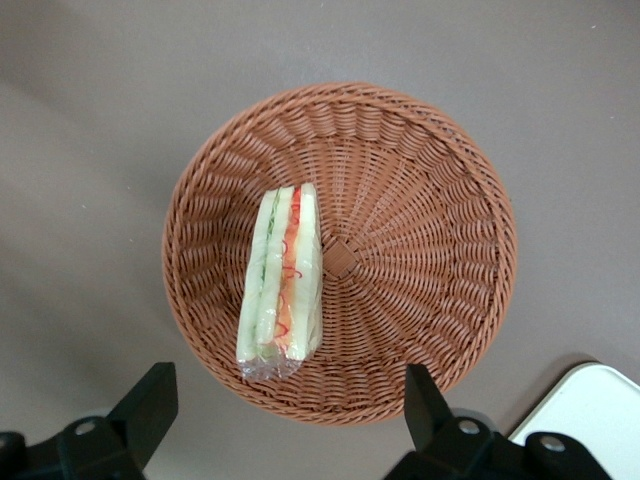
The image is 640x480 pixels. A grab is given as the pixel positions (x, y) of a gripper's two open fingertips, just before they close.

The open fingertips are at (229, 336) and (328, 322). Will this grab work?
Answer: Yes

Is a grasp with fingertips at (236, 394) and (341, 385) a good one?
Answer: No

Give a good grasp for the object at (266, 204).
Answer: [[221, 316], [332, 304]]

